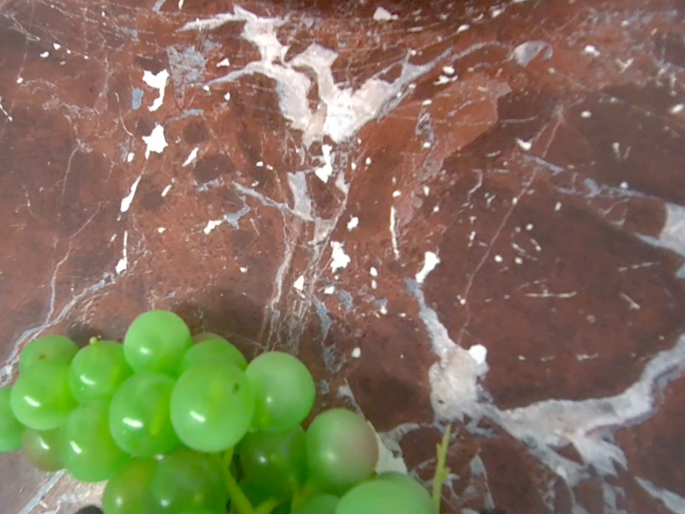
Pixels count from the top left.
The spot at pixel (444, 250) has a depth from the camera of 14.0 centimeters.
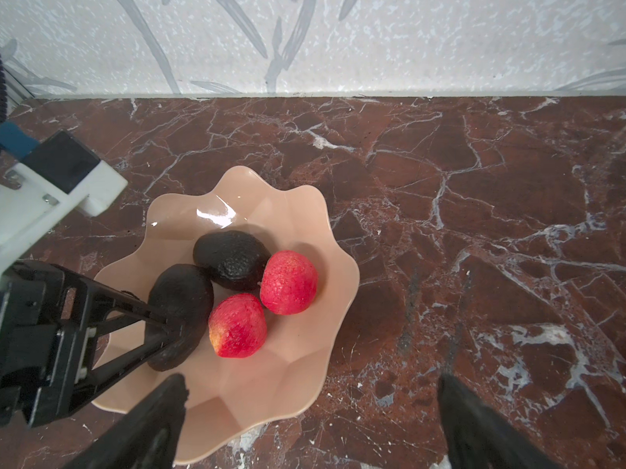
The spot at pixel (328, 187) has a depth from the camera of 36.4 centimeters.
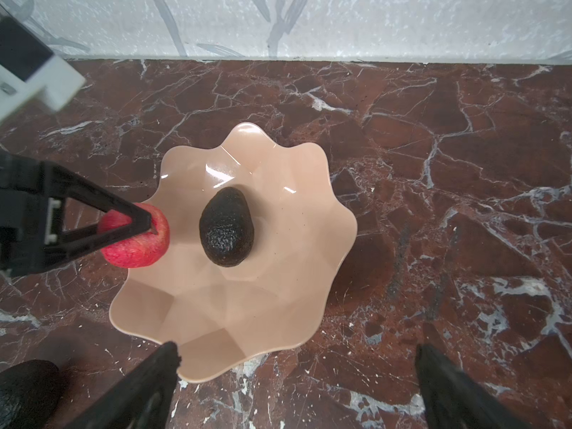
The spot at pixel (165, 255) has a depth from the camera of 28.6 centimeters.
